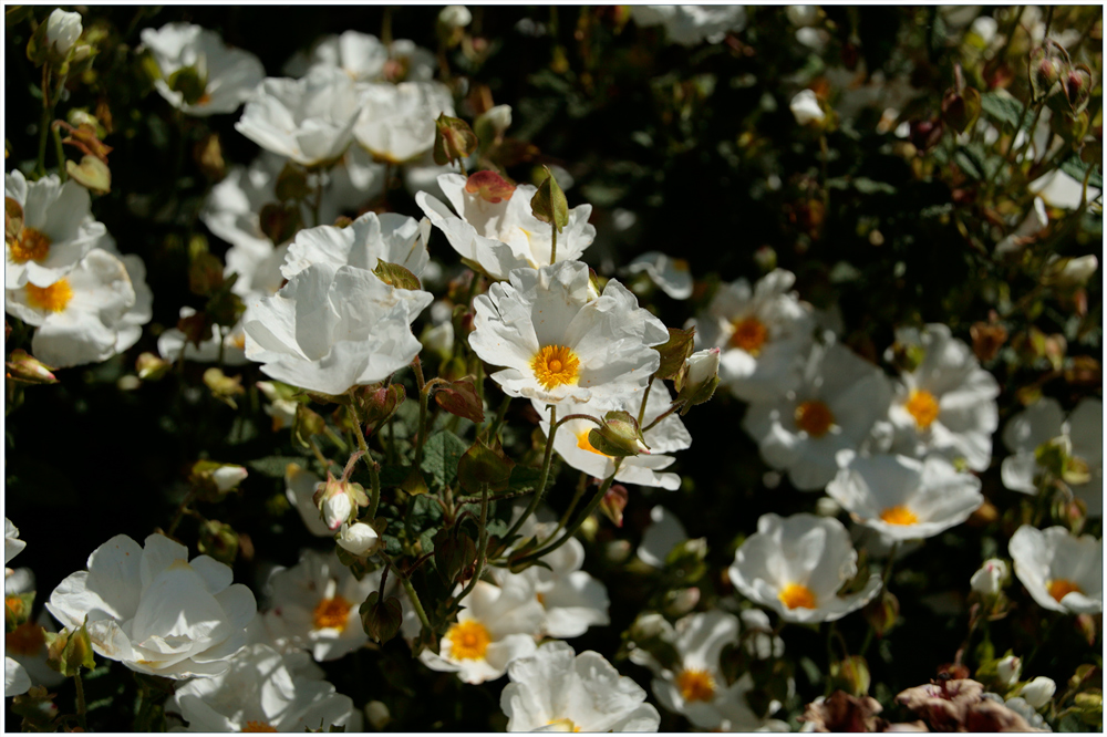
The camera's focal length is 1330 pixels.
[request] How far away does the spot at pixel 114,415 sit from the point where this was shot? Measure in m. Roughly is fine.
[reply] 0.43 metres
[request] I need to know: is the open blossom facing camera at 157,608 over 0.53 metres from the camera? Yes or no?
[reply] no
[request] How far from the camera would you say the spot at pixel 447,143 is? Measure in m. Roughly is fine.
[reply] 0.35 metres
